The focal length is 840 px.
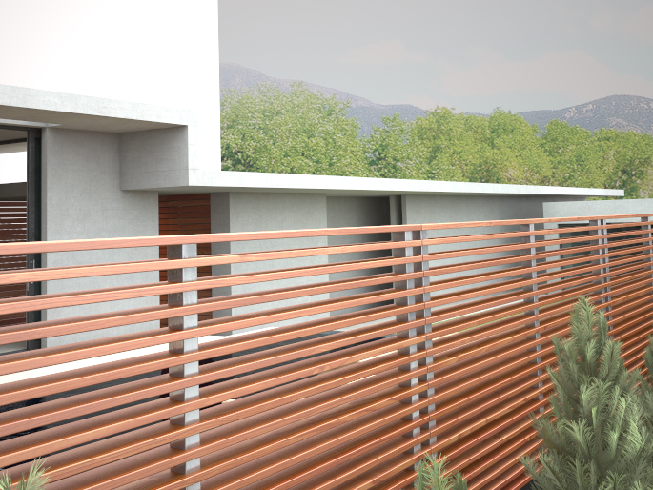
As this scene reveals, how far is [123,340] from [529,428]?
399 centimetres

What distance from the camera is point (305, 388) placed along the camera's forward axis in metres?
3.78

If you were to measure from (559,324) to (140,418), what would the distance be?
434 cm

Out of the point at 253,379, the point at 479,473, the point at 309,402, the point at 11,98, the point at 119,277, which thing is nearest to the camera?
the point at 253,379

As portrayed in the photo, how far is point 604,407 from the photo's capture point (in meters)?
4.68

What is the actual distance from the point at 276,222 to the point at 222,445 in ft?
45.4

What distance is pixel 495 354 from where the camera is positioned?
221 inches

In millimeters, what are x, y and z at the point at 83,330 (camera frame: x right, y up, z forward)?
(-772, -268, 2714)

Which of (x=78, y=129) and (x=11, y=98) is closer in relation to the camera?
(x=11, y=98)

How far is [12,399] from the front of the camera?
2500 mm

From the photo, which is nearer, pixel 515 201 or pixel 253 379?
pixel 253 379

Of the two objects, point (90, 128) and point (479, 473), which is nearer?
point (479, 473)

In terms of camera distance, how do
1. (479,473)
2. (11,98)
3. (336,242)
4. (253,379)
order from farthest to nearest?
(336,242)
(11,98)
(479,473)
(253,379)

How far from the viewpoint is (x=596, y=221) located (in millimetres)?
7654

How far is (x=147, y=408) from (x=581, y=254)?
23862 mm

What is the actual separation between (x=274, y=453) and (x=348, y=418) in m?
0.44

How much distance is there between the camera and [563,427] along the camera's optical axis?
4.78 metres

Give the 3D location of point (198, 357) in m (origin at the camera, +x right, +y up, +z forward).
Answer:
(-0.47, -0.41, 3.17)

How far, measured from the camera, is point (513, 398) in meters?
5.89

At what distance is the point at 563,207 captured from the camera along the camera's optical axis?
25.5 metres

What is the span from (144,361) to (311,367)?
991 millimetres

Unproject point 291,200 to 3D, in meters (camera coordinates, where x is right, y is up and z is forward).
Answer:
(-0.73, 0.92, 17.48)

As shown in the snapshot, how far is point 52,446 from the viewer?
2624 millimetres
